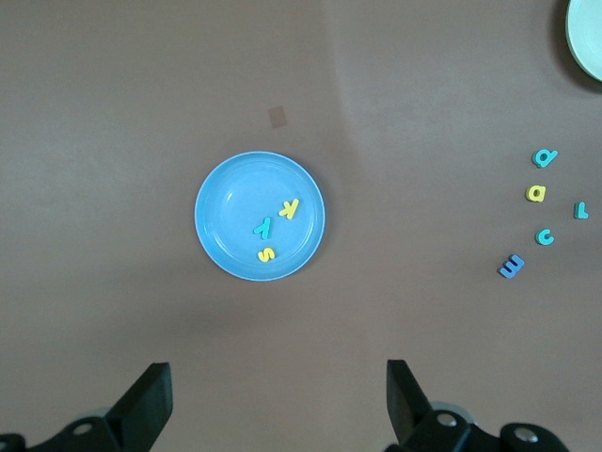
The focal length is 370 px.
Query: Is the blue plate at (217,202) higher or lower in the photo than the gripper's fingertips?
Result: higher
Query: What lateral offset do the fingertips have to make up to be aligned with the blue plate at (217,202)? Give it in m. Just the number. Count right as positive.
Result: -0.125
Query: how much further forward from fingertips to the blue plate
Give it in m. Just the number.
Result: 0.412
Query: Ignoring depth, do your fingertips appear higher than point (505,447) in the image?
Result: yes
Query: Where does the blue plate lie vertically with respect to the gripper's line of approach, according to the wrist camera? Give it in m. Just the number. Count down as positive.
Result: -0.069
